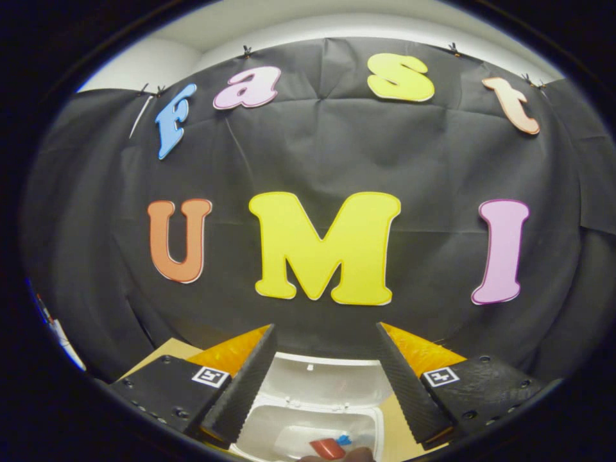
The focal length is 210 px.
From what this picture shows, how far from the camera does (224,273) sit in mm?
504

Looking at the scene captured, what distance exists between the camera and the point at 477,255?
354 millimetres

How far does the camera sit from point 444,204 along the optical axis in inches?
14.84

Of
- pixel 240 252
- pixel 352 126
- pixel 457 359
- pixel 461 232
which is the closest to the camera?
pixel 457 359

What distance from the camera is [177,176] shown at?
0.534 metres

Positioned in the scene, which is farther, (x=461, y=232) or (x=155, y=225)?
(x=155, y=225)

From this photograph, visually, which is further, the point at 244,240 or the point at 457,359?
the point at 244,240

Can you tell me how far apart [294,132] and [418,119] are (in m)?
0.298

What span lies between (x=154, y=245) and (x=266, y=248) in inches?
16.92

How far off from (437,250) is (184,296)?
0.706 meters

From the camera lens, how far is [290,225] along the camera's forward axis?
17.91 inches

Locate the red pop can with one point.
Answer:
(326,448)

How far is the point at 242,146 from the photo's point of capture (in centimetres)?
48.4

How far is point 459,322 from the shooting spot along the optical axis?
370mm

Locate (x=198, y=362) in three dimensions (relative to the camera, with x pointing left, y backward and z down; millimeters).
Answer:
(59, -75, 73)

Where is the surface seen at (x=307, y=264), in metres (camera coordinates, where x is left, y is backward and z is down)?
(0.001, -0.450, 0.081)

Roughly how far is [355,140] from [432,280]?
0.388 m

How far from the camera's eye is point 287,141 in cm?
45.6
